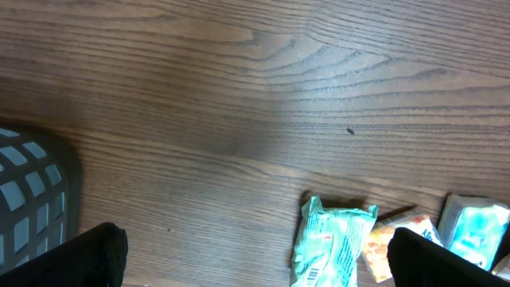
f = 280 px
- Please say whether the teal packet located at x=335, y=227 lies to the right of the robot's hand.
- Yep
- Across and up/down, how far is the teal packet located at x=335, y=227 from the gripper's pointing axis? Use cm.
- Right by 7.9 centimeters and down by 12.1 centimeters
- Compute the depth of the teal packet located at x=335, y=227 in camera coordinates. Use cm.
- 26.8 centimeters
